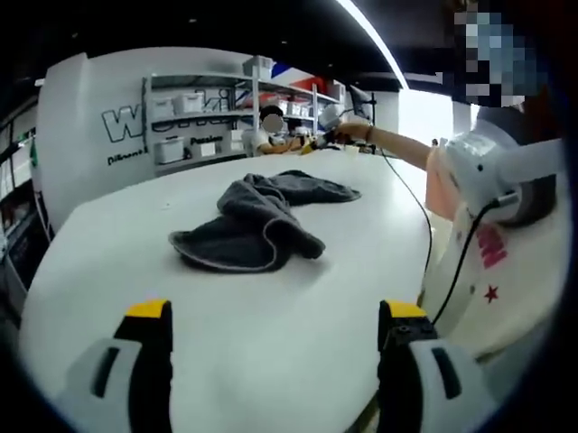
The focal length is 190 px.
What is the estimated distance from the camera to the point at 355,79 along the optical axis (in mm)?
3982

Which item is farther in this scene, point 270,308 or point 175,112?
point 175,112

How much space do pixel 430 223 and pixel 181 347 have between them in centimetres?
53.7

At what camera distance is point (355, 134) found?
55.5 centimetres

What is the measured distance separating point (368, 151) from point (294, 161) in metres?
1.39

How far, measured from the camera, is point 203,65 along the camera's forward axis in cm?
206.8

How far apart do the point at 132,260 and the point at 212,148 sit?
240.2cm

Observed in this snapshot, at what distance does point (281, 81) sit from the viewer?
3.30 metres

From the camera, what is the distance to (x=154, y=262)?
0.851 feet

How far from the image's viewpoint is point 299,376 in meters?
0.12

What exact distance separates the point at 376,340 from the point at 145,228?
486 millimetres

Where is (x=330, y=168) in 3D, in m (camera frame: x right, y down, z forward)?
(0.246, -0.257, 0.971)

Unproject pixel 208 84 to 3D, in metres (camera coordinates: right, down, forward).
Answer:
(-1.126, -1.970, 2.163)

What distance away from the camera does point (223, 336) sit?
0.16m

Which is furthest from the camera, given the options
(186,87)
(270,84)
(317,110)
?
(317,110)

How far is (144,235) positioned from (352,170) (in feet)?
3.11

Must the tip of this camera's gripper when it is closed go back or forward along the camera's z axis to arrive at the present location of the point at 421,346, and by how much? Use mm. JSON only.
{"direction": "back", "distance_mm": 77}

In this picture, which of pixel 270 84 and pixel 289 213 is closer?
pixel 289 213

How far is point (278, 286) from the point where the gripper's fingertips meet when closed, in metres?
0.11

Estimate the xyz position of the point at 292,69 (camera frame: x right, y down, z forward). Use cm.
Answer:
(19.0, -333.9, 334.8)

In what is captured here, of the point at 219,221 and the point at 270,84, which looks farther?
the point at 270,84

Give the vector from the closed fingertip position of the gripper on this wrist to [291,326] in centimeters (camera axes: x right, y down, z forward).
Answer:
(1.0, 6.3, 4.9)

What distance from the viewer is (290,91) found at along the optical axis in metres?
3.10

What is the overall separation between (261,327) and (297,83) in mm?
4659

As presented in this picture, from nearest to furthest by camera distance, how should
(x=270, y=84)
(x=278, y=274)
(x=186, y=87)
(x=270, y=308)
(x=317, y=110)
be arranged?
1. (x=270, y=308)
2. (x=278, y=274)
3. (x=186, y=87)
4. (x=270, y=84)
5. (x=317, y=110)

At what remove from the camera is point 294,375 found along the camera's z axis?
12.1 centimetres

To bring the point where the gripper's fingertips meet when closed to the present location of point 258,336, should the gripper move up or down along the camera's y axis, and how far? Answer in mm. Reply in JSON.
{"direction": "down", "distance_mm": 69}
